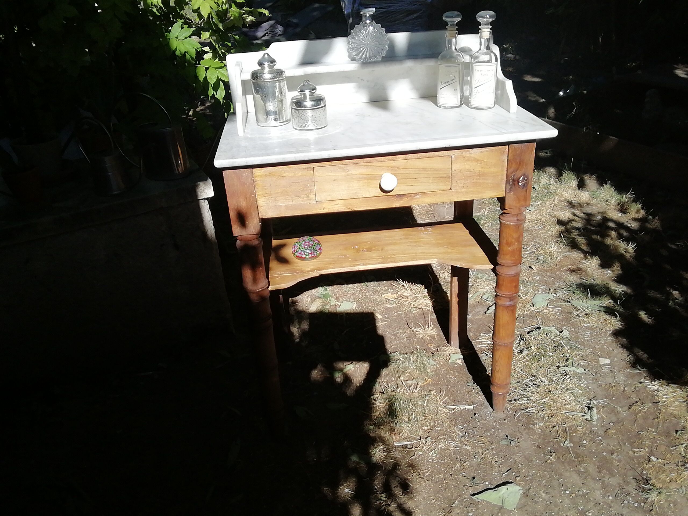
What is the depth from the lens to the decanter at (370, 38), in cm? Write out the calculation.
Edges: (367, 8), (367, 62)
Actual size across the line of sight ≈ 13.3 cm
Apparent size = 62 − 8 = 54 px
Focal length ≈ 560 px
Distance = focal length × actual size ÷ apparent size = 560 × 13.3 ÷ 54 = 137.9 cm
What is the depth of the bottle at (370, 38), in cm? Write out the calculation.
Edges: (367, 8), (367, 62)
Actual size across the line of sight ≈ 13.3 cm
Apparent size = 62 − 8 = 54 px
Distance = focal length × actual size ÷ apparent size = 560 × 13.3 ÷ 54 = 137.9 cm
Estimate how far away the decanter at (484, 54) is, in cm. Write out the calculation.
Edges: (486, 10), (481, 109)
Actual size across the line of sight ≈ 23.4 cm
Apparent size = √((486 − 481)² + (109 − 10)²) = 99 px
Distance = focal length × actual size ÷ apparent size = 560 × 23.4 ÷ 99 = 132.4 cm
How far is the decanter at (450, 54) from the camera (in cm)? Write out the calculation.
Edges: (452, 11), (449, 108)
Actual size across the line of sight ≈ 23.5 cm
Apparent size = √((452 − 449)² + (108 − 11)²) = 97 px
Distance = focal length × actual size ÷ apparent size = 560 × 23.5 ÷ 97 = 135.7 cm
